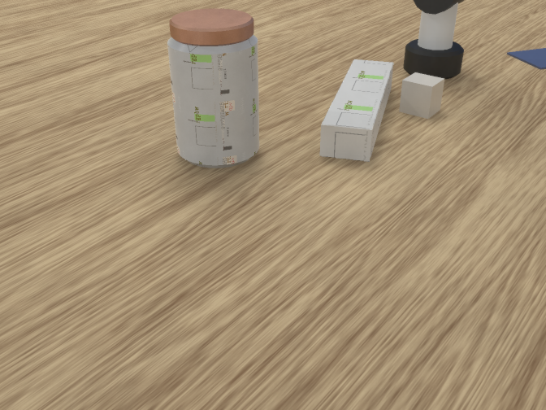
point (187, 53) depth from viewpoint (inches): 20.6
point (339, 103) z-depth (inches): 24.8
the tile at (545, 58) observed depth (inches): 33.6
